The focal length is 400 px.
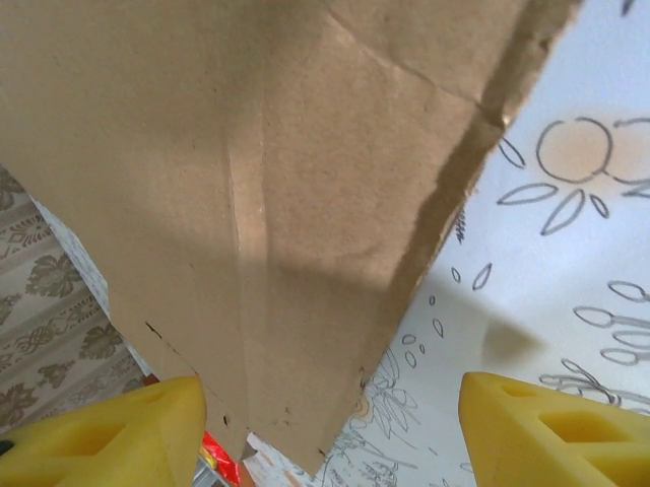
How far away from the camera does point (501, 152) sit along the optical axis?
0.068 meters

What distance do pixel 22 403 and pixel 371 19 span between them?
2.278ft

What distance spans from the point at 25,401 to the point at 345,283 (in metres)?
0.646

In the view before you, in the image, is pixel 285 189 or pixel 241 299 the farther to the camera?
pixel 241 299

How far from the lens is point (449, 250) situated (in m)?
0.087

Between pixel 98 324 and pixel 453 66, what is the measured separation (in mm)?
656

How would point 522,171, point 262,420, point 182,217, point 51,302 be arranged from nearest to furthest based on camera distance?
point 522,171
point 182,217
point 262,420
point 51,302

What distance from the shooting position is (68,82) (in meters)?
0.156

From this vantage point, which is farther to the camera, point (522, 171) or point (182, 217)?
point (182, 217)

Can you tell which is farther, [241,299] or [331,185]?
[241,299]

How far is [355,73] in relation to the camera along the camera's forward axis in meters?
0.072

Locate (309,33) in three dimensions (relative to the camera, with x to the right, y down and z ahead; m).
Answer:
(-0.003, -0.039, 0.073)

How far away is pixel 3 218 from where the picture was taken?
1.464 feet

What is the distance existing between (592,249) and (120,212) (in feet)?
0.649

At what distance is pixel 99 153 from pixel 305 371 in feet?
0.429

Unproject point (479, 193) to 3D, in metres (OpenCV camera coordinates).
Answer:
(0.029, -0.009, 0.075)

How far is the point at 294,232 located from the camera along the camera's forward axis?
109 mm

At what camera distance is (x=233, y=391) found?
22.5cm

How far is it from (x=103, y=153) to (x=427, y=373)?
0.158 metres

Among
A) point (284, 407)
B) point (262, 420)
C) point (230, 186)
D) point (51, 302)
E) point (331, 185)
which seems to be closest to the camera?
point (331, 185)

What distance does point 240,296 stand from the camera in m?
0.153

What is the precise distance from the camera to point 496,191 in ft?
0.237

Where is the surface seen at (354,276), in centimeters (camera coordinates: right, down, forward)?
(0.7, 0.9, 10.3)
